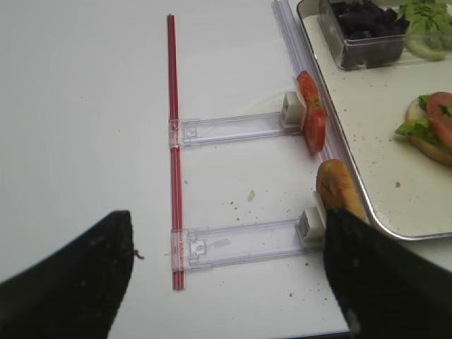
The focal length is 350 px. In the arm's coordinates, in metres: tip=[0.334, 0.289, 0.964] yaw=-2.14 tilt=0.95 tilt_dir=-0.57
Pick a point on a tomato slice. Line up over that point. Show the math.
Tomato slice: at (440, 102)
Going straight down, the gripper lands at: (227, 320)
Offset right in the picture ≈ 0.233 m
Offset up in the picture ≈ 0.207 m
Picture right, in the arm's axes = (cos(yaw), sin(yaw)) = (cos(-2.14), sin(-2.14)) = (-0.539, -0.842)
Picture up, in the arm's axes = (-sin(yaw), cos(yaw)) = (0.842, -0.539)
Move = offset right * picture right + offset up * picture up = 0.233 * (-0.539, -0.842) + 0.207 * (0.842, -0.539) = (0.049, -0.308) m
Goal = tip + move = (0.334, 0.289) + (0.049, -0.308) = (0.383, -0.019) m
Distance to move = sqrt(0.049^2 + (-0.308)^2) = 0.312 m
Lined up before moving (within 0.02 m)? 0.312 >= 0.02, so no
